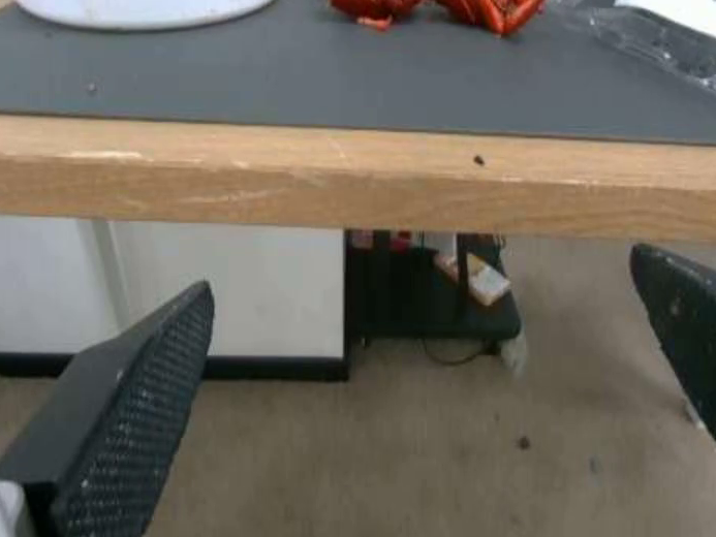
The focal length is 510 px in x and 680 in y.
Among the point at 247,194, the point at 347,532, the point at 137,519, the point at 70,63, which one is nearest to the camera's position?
the point at 137,519

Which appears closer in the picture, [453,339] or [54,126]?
[54,126]

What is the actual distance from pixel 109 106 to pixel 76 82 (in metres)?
0.034

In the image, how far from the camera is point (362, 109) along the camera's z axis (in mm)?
242

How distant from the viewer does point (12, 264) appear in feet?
3.483

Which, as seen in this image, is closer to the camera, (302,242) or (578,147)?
(578,147)

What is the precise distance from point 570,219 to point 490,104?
0.067 meters

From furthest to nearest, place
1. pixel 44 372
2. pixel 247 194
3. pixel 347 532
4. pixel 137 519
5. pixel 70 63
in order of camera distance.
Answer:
1. pixel 44 372
2. pixel 347 532
3. pixel 70 63
4. pixel 247 194
5. pixel 137 519

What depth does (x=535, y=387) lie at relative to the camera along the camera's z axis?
116.5cm

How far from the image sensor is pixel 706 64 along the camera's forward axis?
273mm

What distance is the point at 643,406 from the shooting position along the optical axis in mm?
1143

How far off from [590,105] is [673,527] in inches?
37.44

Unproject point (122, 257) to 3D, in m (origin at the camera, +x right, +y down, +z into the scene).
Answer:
(-0.487, -0.016, 1.047)

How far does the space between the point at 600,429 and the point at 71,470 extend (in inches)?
47.19

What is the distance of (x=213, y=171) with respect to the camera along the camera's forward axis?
8.03 inches

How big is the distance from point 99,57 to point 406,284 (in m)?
1.039

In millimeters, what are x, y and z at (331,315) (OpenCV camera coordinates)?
(-58, 78, 1104)

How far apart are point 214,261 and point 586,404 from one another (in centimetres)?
86.3

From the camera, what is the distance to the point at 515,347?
46.82 inches

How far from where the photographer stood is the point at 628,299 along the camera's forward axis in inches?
54.93

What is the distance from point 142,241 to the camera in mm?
1031

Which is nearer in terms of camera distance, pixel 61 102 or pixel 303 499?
pixel 61 102

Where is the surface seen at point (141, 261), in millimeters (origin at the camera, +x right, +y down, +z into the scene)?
(-449, -10, 1049)
